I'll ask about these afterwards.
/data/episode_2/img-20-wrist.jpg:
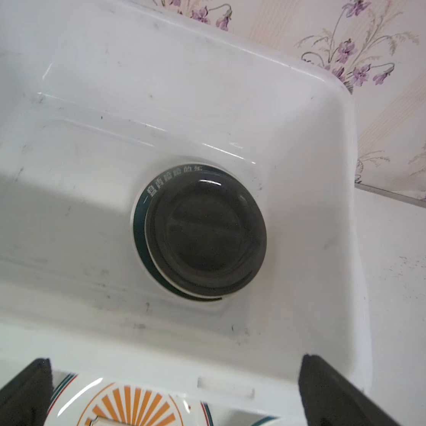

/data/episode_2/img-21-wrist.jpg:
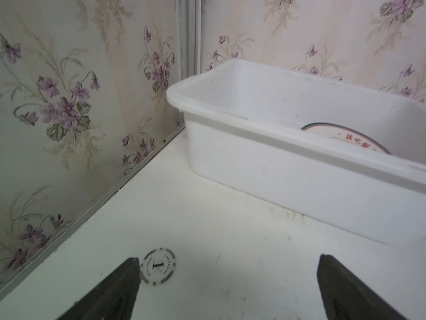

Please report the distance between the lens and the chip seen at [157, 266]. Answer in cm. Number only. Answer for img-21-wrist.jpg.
22.2
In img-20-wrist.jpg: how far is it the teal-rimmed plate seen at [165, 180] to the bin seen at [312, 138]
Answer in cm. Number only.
18.7
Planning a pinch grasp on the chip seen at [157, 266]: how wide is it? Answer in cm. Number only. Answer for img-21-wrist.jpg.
4.0
